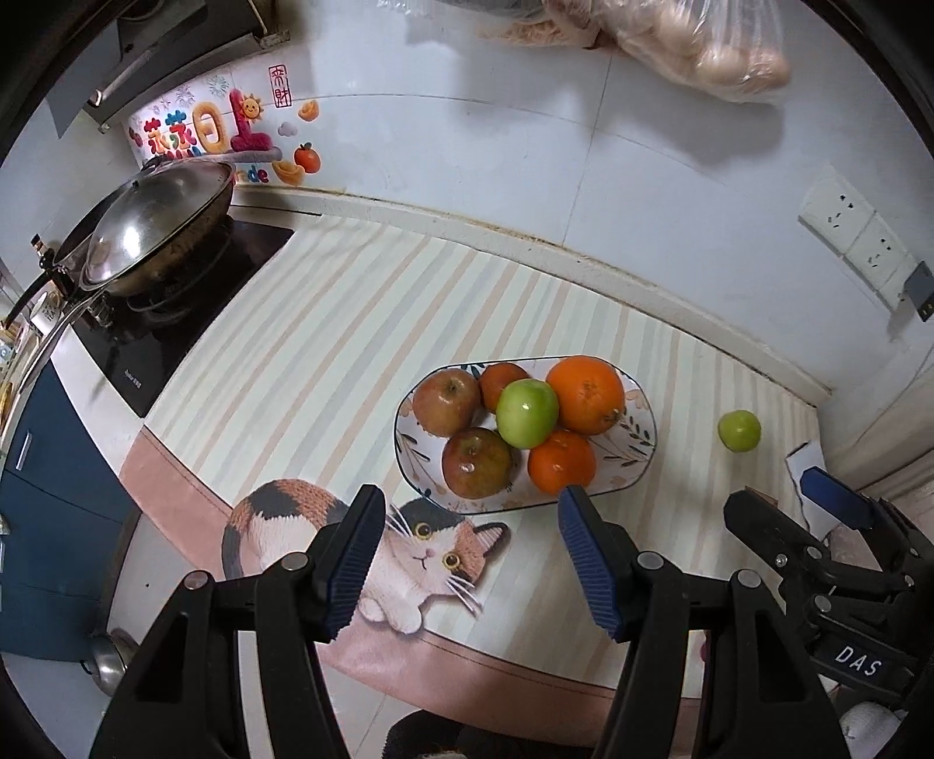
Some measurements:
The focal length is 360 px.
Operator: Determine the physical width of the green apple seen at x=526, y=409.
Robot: about 53 mm
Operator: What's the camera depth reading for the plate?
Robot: about 359 mm
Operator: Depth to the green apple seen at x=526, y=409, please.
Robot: about 290 mm
